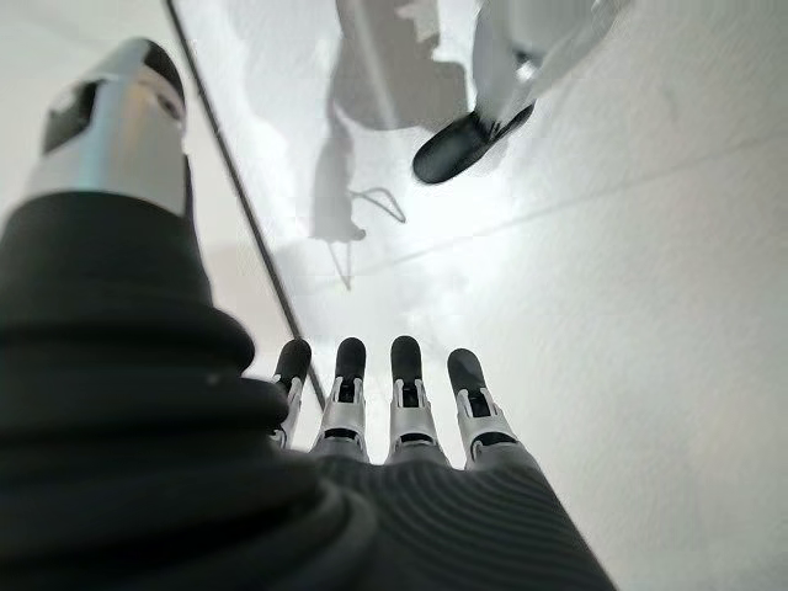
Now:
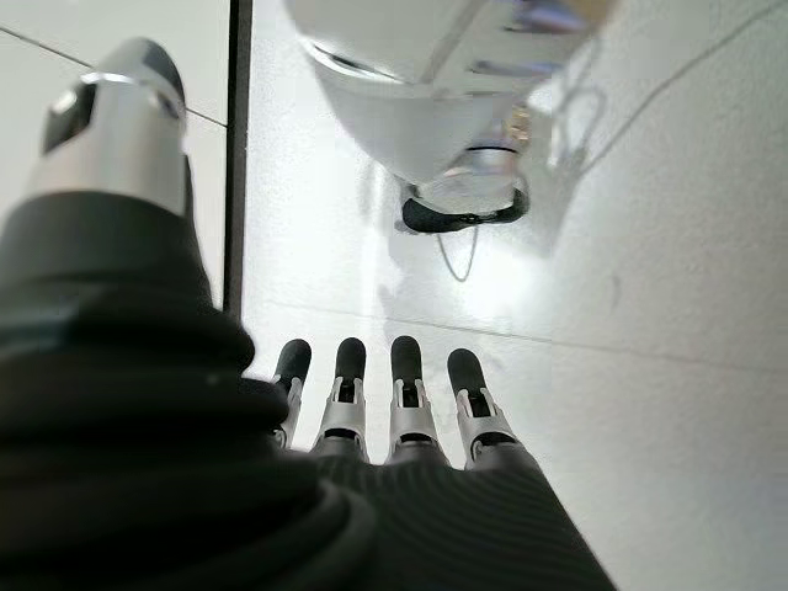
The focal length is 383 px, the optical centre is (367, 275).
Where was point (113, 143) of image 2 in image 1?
on the gripper
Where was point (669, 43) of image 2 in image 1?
out of view
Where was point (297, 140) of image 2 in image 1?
[276, 97]
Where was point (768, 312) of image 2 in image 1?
out of view
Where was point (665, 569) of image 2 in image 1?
out of view
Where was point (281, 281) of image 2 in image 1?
[325, 258]
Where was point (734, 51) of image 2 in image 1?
out of view
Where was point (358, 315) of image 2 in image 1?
[423, 255]
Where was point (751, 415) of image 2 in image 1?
out of view
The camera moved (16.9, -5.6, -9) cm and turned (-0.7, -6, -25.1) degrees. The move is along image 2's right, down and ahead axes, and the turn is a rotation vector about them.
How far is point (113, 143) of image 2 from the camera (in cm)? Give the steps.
Match in image 1: it moves with the camera, so can't triangulate
Depth ≈ 6.5 cm
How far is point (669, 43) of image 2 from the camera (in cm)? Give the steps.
Match in image 1: out of view, so can't triangulate
Depth ≈ 54.7 cm
